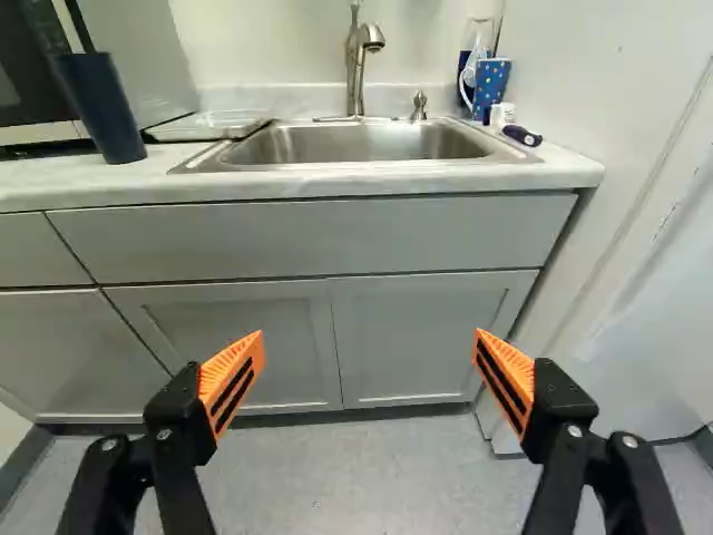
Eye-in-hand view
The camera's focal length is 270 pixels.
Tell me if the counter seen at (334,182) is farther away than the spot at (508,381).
yes
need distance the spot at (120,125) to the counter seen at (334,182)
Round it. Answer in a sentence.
The spot at (120,125) and the counter seen at (334,182) sit about 38 centimeters from each other.
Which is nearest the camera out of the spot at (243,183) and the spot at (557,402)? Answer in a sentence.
Between the spot at (557,402) and the spot at (243,183), the nearer to the camera turns out to be the spot at (557,402).
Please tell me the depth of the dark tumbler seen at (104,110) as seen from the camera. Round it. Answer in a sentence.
The camera sees the dark tumbler seen at (104,110) at a depth of 41 centimeters.
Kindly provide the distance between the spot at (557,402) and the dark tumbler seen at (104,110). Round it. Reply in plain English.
Straight-line distance, the spot at (557,402) to the dark tumbler seen at (104,110): 66 centimeters.
